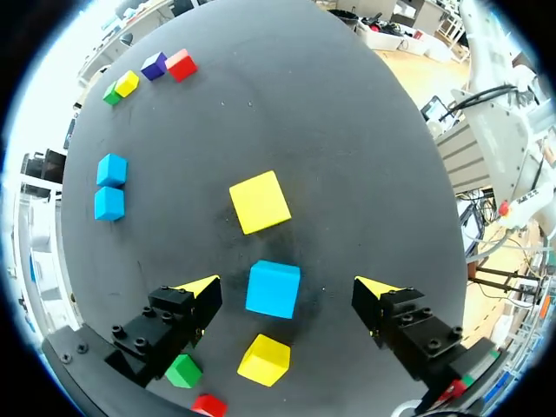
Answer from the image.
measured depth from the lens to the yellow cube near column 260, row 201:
10.6 centimeters
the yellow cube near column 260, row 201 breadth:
3.0 centimeters
